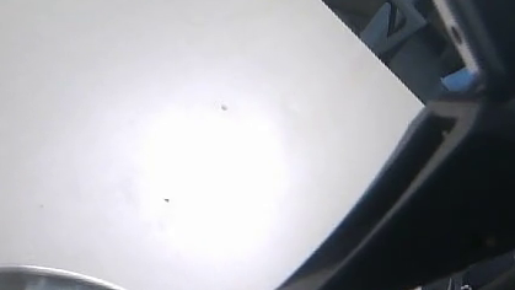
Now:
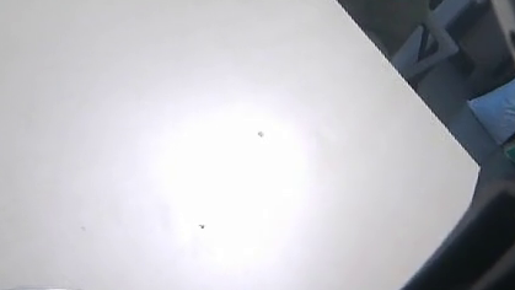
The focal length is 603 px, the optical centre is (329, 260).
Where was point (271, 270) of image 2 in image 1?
[242, 241]
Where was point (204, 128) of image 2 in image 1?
[164, 103]
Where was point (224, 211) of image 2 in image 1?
[190, 185]
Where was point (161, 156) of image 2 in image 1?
[120, 132]
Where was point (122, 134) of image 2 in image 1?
[77, 111]
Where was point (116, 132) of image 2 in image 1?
[70, 108]
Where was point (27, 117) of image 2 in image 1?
out of view
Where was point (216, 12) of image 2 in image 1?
out of view
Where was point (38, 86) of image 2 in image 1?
out of view
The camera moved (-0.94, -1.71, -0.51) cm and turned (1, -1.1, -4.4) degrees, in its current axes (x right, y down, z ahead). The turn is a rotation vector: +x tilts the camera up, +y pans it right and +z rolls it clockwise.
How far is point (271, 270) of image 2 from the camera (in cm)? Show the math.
Match in image 1: (242, 241)
Lens distortion: small
Corrected for the turn = (242, 241) rotated by (-1, 1.1, 4.4) degrees = (255, 245)
Disparity in y = 245 - 270 = -25 px
Pixels from centre = 245 - 260 = -15 px
Depth = (focal length × move down - pixels from centre × move ahead) / disparity = (603 × (-1.71) - (-15) × (-0.51)) / (-25) = (-1031.13 - 7.65) / (-25) = -1038.78 / (-25) = 41.6 cm
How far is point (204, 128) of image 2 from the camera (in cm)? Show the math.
Match in image 1: (164, 103)
Lens distortion: small
Corrected for the turn = (164, 103) rotated by (-1, 1.1, 4.4) degrees = (189, 103)
Disparity in y = 103 - 128 = -25 px
Pixels from centre = 103 - 260 = -157 px
Depth = (focal length × move down - pixels from centre × move ahead) / disparity = (603 × (-1.71) - (-157) × (-0.51)) / (-25) = (-1031.13 - 80.07) / (-25) = -1111.2 / (-25) = 44.4 cm
